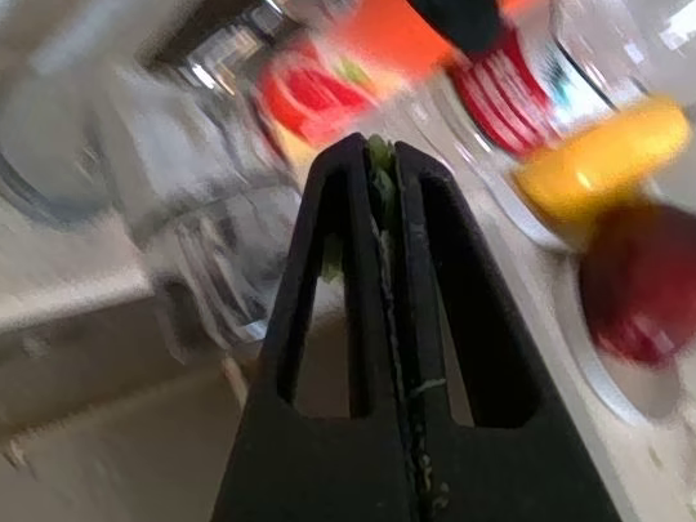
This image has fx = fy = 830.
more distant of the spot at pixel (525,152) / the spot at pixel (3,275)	the spot at pixel (525,152)
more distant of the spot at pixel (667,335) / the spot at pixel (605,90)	the spot at pixel (667,335)
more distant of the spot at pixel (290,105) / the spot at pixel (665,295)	the spot at pixel (665,295)
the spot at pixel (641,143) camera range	18in
